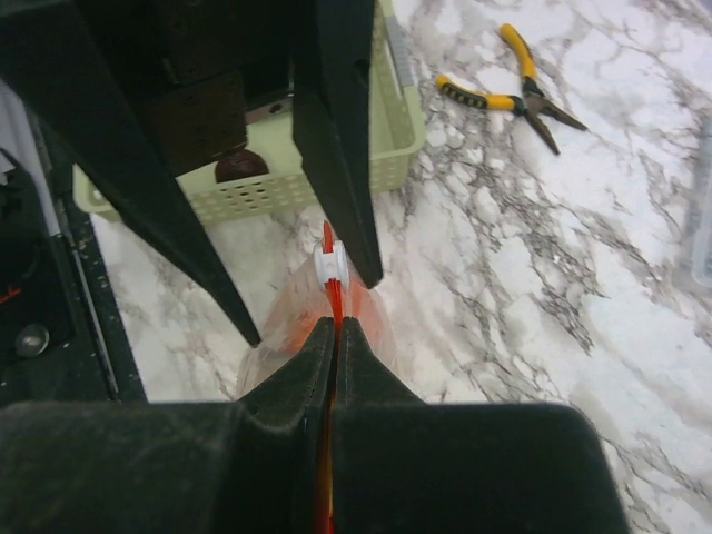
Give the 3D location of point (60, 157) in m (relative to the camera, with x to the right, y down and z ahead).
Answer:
(-0.328, -0.123, 0.475)

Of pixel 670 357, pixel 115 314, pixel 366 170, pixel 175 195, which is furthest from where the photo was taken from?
pixel 115 314

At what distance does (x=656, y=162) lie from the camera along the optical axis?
43.8 cm

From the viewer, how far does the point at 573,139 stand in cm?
44.8

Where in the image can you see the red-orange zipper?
[329,239]

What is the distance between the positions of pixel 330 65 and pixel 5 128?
0.528m

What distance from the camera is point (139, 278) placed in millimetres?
422

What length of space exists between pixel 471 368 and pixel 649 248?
21.0 centimetres

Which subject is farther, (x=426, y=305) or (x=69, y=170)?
(x=69, y=170)

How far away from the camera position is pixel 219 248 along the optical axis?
1.404 feet

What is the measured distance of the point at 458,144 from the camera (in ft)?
1.480

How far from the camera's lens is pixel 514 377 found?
1.260 ft

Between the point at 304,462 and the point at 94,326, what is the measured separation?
1.452ft

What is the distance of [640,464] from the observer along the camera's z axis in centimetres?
36.1

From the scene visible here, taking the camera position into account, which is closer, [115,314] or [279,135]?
[115,314]

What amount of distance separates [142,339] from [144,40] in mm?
338

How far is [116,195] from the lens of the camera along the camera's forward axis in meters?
0.118

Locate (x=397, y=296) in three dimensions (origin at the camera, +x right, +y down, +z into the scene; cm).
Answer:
(3.6, 2.5, 40.8)
